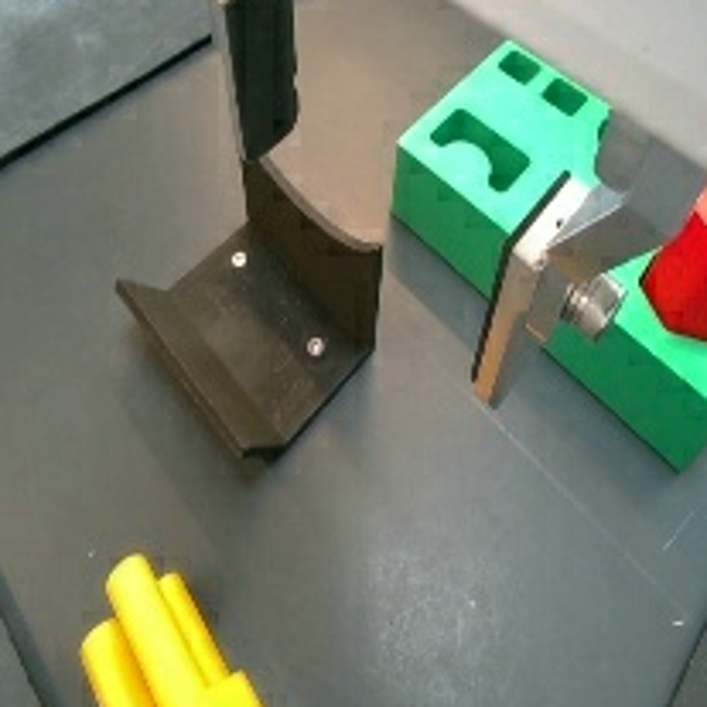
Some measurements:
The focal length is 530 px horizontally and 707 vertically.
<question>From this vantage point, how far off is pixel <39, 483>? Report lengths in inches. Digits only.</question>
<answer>11.7</answer>
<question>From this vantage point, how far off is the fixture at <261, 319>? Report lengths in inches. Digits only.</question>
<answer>13.5</answer>
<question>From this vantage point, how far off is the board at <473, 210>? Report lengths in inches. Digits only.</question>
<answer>13.3</answer>
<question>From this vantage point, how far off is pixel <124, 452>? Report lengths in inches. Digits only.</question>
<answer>12.1</answer>
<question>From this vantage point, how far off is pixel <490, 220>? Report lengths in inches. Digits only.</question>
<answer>13.1</answer>
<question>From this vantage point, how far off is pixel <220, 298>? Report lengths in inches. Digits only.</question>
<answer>13.8</answer>
